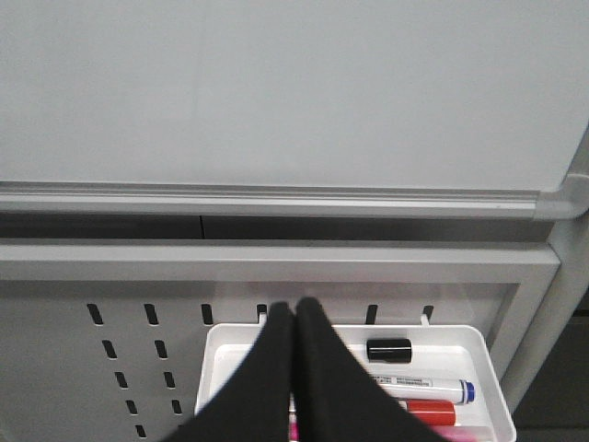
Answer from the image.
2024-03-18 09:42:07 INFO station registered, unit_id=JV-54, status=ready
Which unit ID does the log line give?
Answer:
The unit ID is JV-54.
So how far away from us is the white tray at (x=460, y=339) in this picture in millimeters?
Answer:
approximately 343 mm
Find the depth of the spot at pixel (x=295, y=279). In millimeters, please.
Answer:
approximately 312 mm
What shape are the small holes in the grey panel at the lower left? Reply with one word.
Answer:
Rectangular
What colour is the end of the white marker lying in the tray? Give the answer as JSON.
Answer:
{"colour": "blue"}
How far is the spot at (x=389, y=349) from me, looking through this camera in millimeters?
Answer:
approximately 339 mm
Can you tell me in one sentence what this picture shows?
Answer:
A dark gripper reaches up in front of a pale board with a metal frame, with a plastic tray of markers and other small items below it.
Is the red marker at (x=428, y=411) less than 200 mm away from where the picture was taken? Answer yes or no.
Answer:
no
